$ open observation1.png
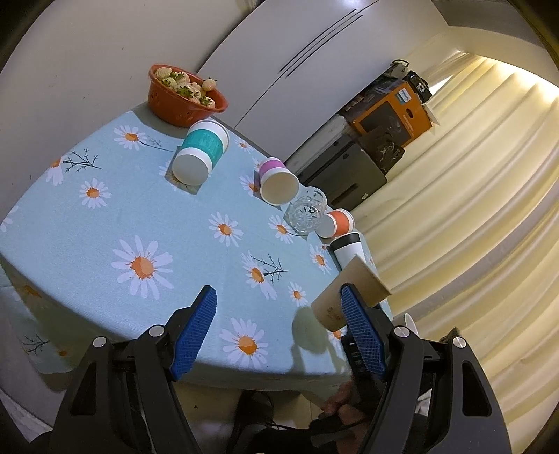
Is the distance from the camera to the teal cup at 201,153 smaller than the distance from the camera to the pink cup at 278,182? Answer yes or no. yes
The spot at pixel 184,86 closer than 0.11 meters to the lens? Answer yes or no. no
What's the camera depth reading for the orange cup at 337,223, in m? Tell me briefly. 0.481 meters.
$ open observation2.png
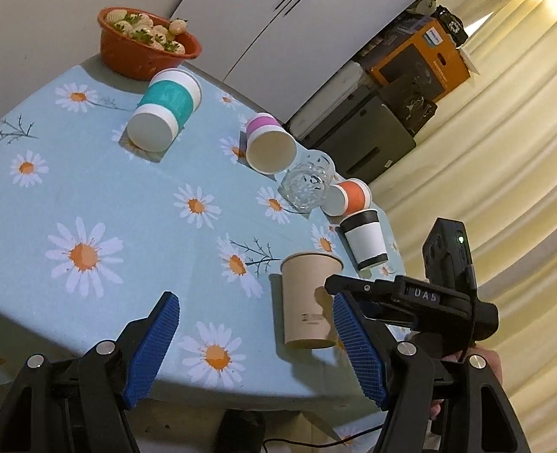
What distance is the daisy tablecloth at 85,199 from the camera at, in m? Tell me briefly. The camera is 0.185 meters from the daisy tablecloth at 85,199.
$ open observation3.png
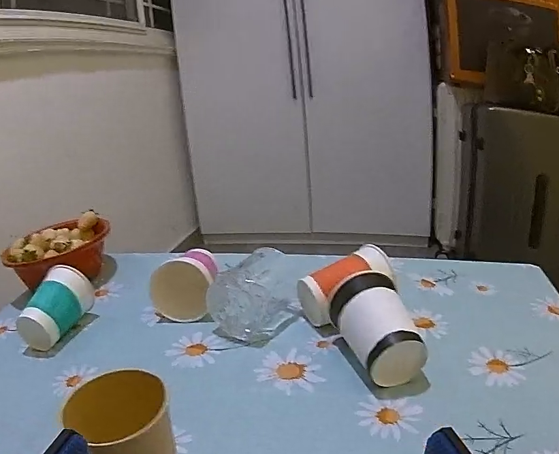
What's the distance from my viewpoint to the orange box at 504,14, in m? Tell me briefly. 1.107 meters or so.
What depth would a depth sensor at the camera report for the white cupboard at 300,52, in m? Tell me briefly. Depth: 1.580 meters.
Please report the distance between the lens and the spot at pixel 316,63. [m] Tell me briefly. Depth: 1.584 meters.
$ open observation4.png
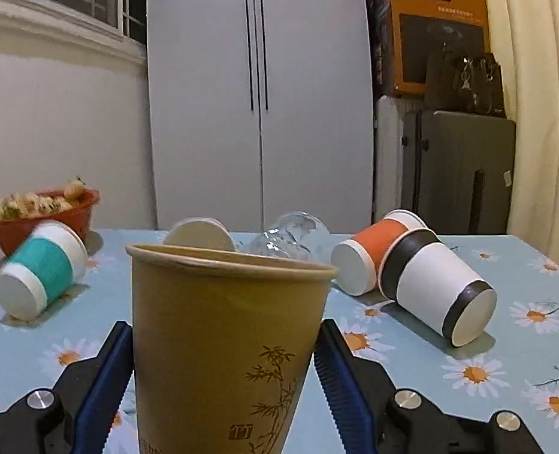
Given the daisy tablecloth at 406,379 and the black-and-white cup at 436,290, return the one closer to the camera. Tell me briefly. It's the daisy tablecloth.
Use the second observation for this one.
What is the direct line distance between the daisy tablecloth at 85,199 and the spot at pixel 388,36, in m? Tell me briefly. Around 1.684 meters.
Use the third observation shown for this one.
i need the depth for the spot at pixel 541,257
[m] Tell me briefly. About 1.107 meters from the camera.
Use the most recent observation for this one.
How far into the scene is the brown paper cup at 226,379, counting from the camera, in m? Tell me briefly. The camera is 0.090 meters from the brown paper cup at 226,379.
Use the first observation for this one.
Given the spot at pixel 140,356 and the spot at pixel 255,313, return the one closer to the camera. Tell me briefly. The spot at pixel 140,356 sits closer.
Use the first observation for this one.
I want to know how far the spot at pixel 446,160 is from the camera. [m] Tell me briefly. It's roughly 1.021 meters from the lens.
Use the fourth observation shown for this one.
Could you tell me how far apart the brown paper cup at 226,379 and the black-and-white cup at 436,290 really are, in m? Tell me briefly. Around 0.227 meters, point to point.
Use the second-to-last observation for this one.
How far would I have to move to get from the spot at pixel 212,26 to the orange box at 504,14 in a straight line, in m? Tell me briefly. Somewhere around 1.113 meters.
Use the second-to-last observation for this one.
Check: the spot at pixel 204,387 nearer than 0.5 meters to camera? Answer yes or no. yes
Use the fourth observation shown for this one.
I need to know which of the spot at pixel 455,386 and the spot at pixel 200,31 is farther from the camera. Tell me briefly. I think the spot at pixel 200,31.
